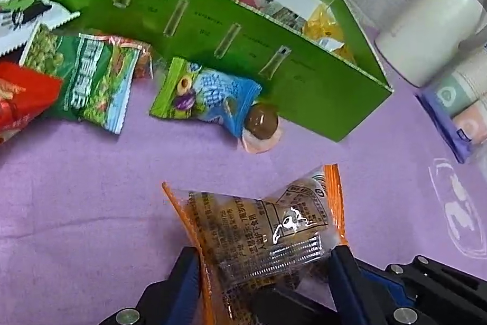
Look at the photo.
(1) Could you tell me whether the brown round sweet near column 263, row 120 would fit into a gap 47 mm wide?
(A) No (B) Yes
Solution: B
(2) Range to the brown round sweet near column 263, row 120?
(A) 134 mm (B) 219 mm
Solution: B
